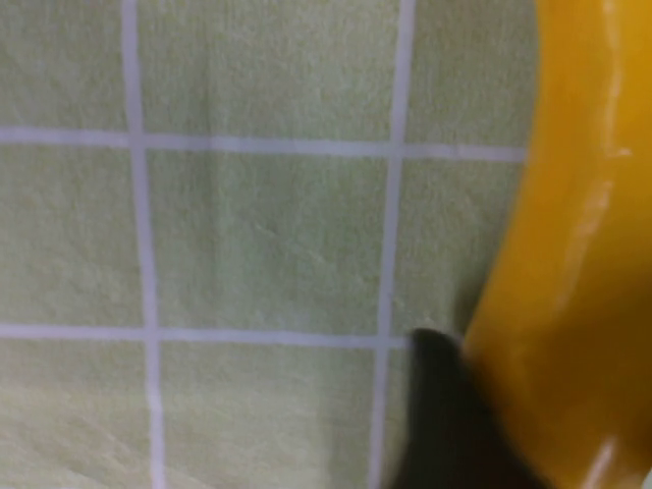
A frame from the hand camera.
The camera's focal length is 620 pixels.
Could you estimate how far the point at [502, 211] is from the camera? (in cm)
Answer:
13.7 cm
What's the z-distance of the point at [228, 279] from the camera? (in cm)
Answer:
13.9 cm
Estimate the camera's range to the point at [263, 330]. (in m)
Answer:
0.146 m
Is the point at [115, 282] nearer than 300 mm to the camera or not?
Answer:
yep
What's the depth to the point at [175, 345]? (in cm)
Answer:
14.7 cm
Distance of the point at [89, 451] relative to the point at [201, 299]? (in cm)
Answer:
5.0 cm
